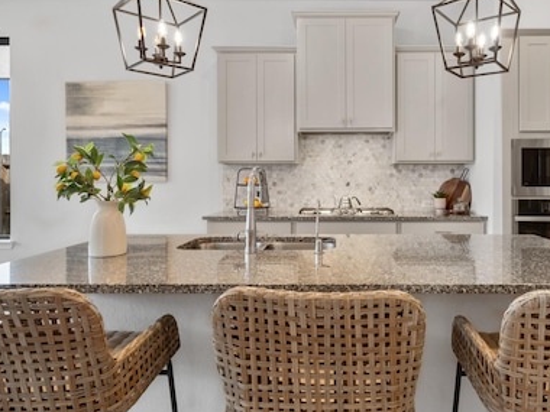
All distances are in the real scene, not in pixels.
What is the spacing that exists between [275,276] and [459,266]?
649 mm

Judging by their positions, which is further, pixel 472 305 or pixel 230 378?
pixel 472 305

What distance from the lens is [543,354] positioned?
1.23 m

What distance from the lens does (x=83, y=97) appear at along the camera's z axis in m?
4.97

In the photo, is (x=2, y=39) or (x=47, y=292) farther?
(x=2, y=39)

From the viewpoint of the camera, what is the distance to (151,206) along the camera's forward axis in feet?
16.4

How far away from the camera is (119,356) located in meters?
1.49

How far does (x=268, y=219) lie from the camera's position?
4300 millimetres

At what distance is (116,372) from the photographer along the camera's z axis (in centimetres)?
147

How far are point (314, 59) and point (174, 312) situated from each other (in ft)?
9.74

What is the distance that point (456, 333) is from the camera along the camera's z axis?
1.70m

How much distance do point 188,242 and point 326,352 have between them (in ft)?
4.72

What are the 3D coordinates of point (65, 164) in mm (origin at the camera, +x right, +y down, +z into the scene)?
(-828, -172, 2162)

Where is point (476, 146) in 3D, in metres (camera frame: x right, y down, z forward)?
(1.78, -0.52, 4.32)

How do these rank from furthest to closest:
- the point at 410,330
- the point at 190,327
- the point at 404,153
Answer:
the point at 404,153
the point at 190,327
the point at 410,330

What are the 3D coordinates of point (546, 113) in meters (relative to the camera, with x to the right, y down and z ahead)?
(2.15, -0.73, 3.81)

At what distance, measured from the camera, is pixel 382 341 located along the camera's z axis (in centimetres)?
127

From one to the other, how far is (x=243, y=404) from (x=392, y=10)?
3.90m

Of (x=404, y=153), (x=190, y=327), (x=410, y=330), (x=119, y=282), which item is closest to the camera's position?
(x=410, y=330)

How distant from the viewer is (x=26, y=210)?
513 centimetres

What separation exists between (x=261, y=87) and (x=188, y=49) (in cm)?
105

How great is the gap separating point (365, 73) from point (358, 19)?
46 centimetres
